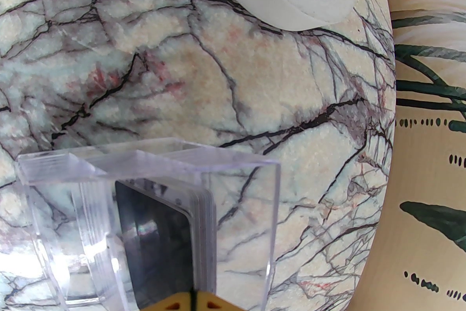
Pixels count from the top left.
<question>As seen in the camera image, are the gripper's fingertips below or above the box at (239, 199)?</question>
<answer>Below.</answer>
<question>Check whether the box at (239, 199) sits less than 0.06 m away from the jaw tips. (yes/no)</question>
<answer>No.</answer>
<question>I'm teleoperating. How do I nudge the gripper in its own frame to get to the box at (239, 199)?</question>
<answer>Right 0.028 m, then down 0.025 m, then forward 0.084 m.</answer>
